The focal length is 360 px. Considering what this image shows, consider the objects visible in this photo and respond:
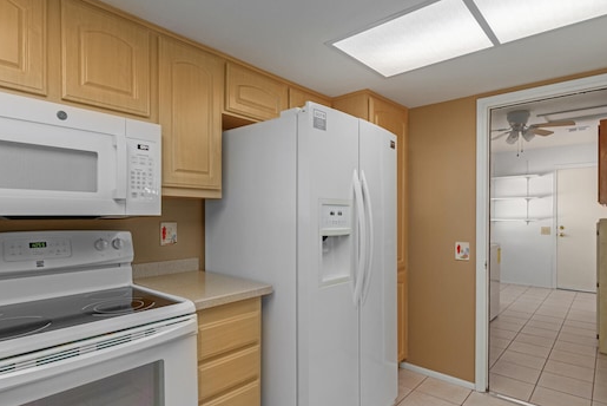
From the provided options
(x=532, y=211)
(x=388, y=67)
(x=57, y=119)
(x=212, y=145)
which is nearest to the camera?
(x=57, y=119)

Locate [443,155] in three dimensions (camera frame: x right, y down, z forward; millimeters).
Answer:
(1125, -381, 2968)

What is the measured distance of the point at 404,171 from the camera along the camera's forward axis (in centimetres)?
311

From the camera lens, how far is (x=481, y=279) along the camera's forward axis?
2.74 metres

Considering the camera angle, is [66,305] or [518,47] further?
[518,47]

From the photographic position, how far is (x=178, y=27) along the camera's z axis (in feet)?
5.85

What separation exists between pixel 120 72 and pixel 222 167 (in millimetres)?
707

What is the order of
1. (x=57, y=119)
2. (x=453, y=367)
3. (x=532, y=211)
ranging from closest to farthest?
(x=57, y=119)
(x=453, y=367)
(x=532, y=211)

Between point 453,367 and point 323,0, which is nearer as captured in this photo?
point 323,0

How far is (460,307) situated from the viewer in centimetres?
284

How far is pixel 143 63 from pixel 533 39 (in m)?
1.98

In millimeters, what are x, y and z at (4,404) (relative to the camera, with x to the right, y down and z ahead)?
(-853, 572, 978)

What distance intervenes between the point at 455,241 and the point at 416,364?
110 centimetres

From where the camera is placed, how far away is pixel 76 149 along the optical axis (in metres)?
1.41

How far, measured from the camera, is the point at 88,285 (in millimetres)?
1632

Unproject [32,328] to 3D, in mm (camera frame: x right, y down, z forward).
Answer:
(-887, 410, 1135)

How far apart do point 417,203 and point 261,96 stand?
5.32 feet

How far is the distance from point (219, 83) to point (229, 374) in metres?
1.52

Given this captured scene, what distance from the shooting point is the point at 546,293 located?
234 inches

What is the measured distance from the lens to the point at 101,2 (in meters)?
1.56

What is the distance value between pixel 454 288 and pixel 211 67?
238 cm

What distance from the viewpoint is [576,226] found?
19.5ft
